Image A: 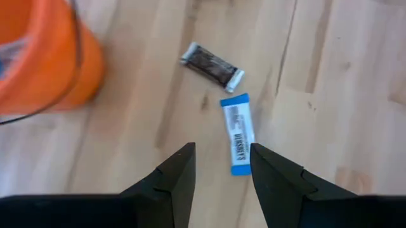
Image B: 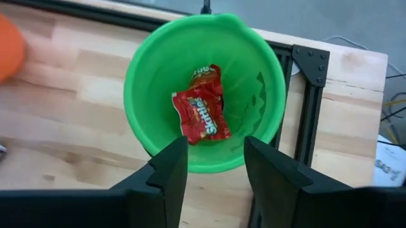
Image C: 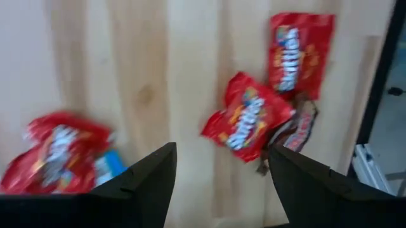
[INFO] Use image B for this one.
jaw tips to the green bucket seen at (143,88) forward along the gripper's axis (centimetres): 13.7
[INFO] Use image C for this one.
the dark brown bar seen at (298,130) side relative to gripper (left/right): right
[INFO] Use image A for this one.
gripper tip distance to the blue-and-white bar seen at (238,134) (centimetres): 13.3
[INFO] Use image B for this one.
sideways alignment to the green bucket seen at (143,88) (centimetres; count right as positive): -7.9
